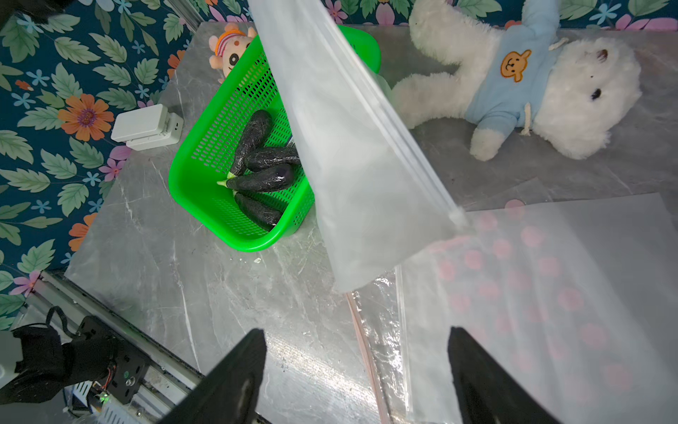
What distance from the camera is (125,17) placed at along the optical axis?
1.955 ft

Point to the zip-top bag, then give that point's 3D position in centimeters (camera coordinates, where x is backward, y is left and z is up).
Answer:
(549, 286), at (-30.7, -25.8, -9.7)

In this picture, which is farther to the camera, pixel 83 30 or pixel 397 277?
pixel 83 30

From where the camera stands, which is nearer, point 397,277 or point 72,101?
point 397,277

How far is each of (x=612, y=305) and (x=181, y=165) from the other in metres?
0.650

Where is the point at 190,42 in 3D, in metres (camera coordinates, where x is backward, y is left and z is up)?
(-0.734, 0.497, 0.473)

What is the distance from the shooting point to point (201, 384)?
73mm

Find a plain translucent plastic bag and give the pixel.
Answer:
[349,146]

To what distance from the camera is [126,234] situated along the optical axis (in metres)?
0.540

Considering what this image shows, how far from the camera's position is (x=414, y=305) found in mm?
343

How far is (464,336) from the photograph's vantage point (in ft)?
0.278

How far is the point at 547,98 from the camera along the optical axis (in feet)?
0.956

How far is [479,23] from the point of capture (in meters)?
0.326

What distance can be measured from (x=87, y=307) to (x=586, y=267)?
2.948 ft

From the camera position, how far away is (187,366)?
0.415 metres

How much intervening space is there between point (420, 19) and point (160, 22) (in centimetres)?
74.2

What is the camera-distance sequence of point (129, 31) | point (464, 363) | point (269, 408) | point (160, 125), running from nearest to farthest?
point (464, 363) → point (269, 408) → point (160, 125) → point (129, 31)

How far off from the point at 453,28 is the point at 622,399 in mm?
456

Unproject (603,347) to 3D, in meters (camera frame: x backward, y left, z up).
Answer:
(-0.277, -0.296, -0.155)
